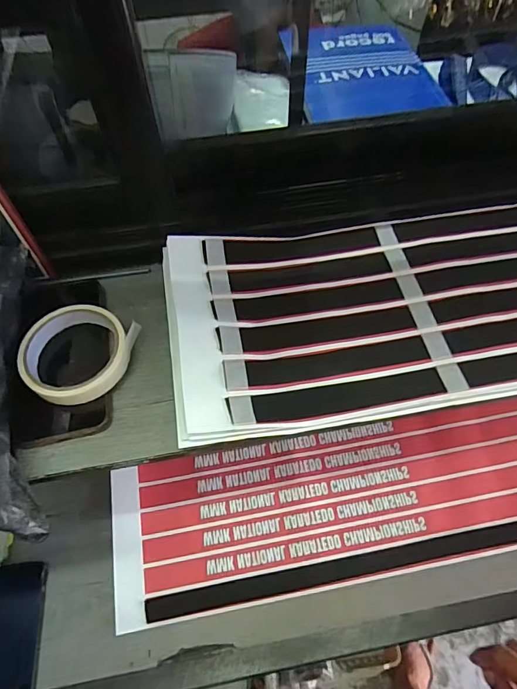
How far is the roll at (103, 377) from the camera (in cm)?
38.6
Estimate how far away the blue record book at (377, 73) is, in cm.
57.9
